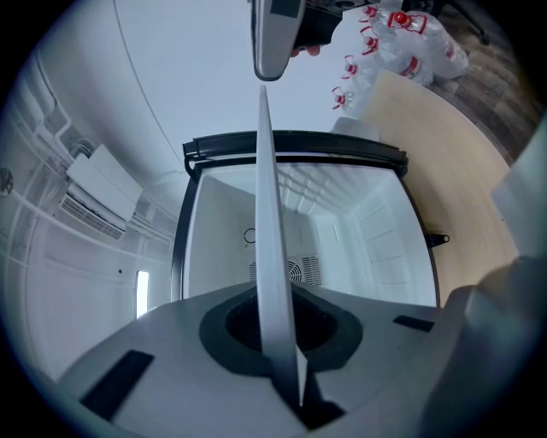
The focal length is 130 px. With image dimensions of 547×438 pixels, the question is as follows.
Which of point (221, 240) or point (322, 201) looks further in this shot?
point (322, 201)

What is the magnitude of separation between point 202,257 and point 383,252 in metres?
0.409

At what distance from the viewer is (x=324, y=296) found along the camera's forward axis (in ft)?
0.246

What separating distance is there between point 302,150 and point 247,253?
29.5 centimetres

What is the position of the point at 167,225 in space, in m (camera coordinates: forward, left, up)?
(2.356, 2.333, -0.217)

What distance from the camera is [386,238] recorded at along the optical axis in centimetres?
26.6

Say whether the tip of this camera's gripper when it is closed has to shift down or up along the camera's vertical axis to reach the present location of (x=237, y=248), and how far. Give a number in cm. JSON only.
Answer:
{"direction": "down", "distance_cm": 3.5}

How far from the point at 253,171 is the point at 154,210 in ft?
9.525

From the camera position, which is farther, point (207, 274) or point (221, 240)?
point (221, 240)

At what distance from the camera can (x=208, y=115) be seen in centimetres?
104.2

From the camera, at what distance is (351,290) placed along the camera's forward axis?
317 millimetres

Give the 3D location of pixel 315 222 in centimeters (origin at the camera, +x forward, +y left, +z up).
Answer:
(39.0, -12.9, -2.3)

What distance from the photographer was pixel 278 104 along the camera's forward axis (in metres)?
0.931

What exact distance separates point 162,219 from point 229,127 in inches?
93.01

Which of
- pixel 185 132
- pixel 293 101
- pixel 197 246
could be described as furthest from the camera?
pixel 185 132

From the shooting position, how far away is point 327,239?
0.372 m

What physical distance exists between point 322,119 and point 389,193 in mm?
1159

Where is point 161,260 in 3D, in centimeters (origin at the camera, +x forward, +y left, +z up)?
(202.2, 225.0, -90.2)

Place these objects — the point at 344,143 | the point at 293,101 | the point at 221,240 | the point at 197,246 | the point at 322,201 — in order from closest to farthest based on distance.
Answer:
the point at 197,246
the point at 344,143
the point at 221,240
the point at 322,201
the point at 293,101

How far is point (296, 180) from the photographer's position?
0.831ft

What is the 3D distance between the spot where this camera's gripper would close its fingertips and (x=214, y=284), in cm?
14.7

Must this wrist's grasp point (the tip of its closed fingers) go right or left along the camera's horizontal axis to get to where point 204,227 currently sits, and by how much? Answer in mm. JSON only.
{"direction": "left", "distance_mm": 121}

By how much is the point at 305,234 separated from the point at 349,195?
16.7cm

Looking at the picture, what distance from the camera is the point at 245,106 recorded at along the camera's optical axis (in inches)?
40.60

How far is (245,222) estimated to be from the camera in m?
0.385

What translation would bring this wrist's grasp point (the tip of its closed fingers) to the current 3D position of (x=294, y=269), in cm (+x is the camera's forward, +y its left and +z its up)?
(22.7, -4.7, -9.6)
